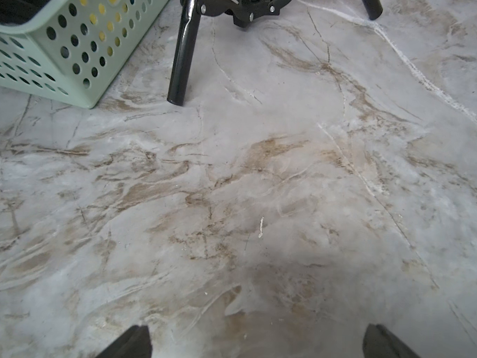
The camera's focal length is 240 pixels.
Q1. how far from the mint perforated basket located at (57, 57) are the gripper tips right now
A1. 0.252 m

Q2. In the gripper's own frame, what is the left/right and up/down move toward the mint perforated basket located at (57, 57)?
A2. 0.167 m left / 0.101 m up

